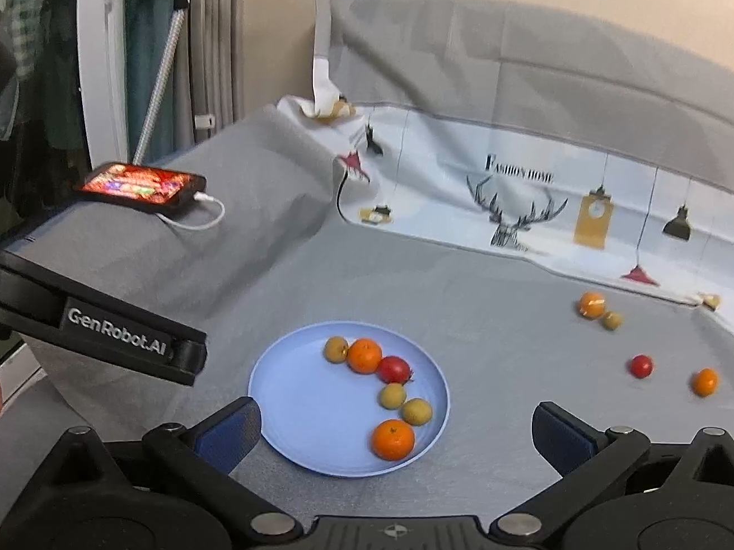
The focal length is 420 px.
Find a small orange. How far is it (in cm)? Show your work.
Pixel: (393, 440)
Endpoints: (371, 440), (414, 440)
Apparent span = 414 - 371 = 43 px
Real span: about 3.8 cm
Distance = focal length * real span / apparent span = 420 * 3.8 / 43 = 37.1 cm
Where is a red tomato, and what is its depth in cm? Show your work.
Pixel: (393, 369)
Endpoints: (377, 369), (411, 370)
Apparent span = sqrt((411 - 377)^2 + (370 - 369)^2) = 34 px
Real span: about 3.6 cm
Distance = focal length * real span / apparent span = 420 * 3.6 / 34 = 44.5 cm
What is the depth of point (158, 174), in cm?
41.0
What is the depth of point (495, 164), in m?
0.70
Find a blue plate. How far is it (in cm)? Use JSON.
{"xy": [321, 412], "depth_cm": 39.6}
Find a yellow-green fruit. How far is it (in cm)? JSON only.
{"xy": [417, 412], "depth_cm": 39.0}
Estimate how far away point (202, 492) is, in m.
0.06
